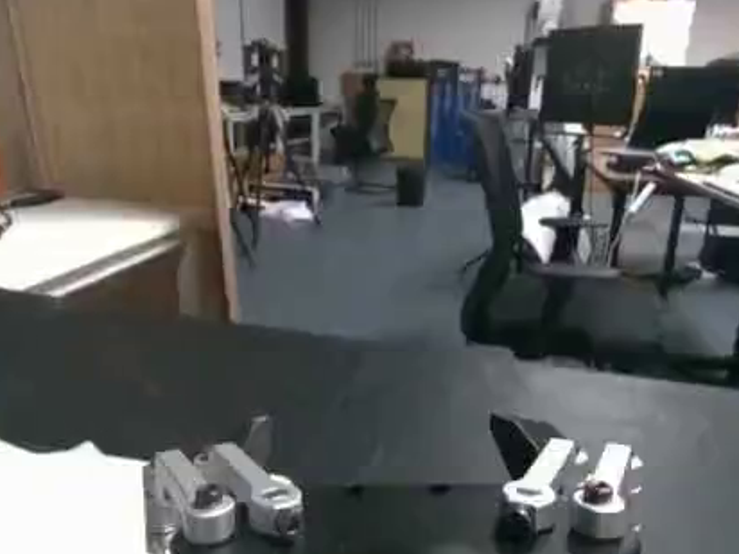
Query: How far away does the point at 567,398 sit from the point where this was shot? Reply in plain English.
Result: The point at 567,398 sits about 0.536 m away.
Query: The point at 680,481: less than 1 m from camera? (yes/no)
Result: Yes
Query: Judging by depth only, is the point at 97,425 nearer to the viewer than the point at 31,361? (yes/no)
Result: Yes
